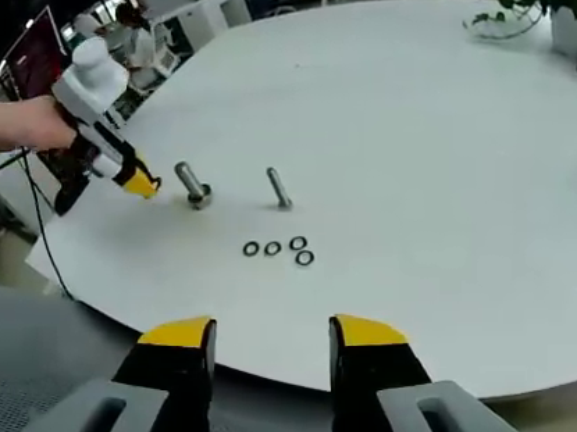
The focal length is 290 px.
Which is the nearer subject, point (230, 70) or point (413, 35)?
point (413, 35)

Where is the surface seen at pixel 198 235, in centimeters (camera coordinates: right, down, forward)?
(-11.3, 2.6, 35.8)

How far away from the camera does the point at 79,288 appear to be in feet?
1.164

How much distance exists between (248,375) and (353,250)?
0.157 meters

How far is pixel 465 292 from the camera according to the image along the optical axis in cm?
22.6

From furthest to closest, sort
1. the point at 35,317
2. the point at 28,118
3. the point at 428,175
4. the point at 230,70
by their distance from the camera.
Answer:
the point at 230,70
the point at 35,317
the point at 428,175
the point at 28,118

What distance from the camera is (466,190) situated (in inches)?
11.35

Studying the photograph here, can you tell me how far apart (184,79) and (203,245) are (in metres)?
0.656

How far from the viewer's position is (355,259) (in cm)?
28.1

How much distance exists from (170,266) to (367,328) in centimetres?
29.6

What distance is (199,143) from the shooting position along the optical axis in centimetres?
49.9

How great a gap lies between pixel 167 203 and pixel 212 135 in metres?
0.162

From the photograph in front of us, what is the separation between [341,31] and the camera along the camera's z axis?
2.291 ft

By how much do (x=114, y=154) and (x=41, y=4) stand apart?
5.257m

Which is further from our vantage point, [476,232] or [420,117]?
[420,117]

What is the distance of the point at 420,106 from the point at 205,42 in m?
3.589

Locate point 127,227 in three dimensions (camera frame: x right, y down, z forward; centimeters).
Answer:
(-25.0, 2.2, 41.0)

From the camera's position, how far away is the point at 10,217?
1.935 m

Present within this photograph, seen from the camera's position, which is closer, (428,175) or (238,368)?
(238,368)

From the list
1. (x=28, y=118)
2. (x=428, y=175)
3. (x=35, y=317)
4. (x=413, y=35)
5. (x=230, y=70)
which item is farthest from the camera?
(x=230, y=70)

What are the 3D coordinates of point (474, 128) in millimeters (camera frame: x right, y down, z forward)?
(265, -115, 340)

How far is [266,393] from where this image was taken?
0.735 feet

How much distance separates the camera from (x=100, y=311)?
0.322 meters
